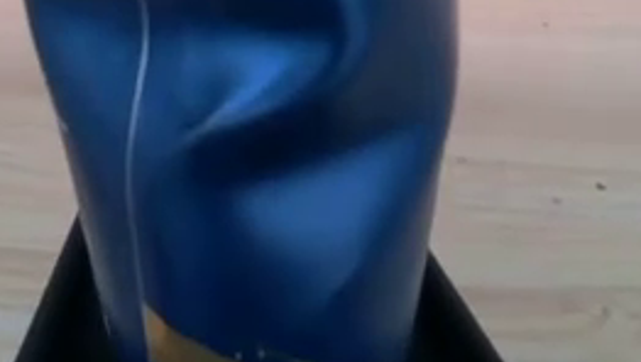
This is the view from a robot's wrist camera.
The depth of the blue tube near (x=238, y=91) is 5.2 cm.
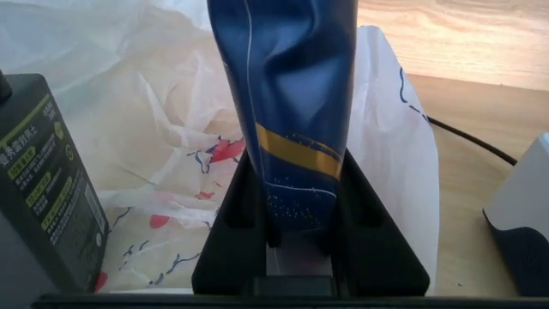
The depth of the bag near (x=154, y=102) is 25.8 cm.
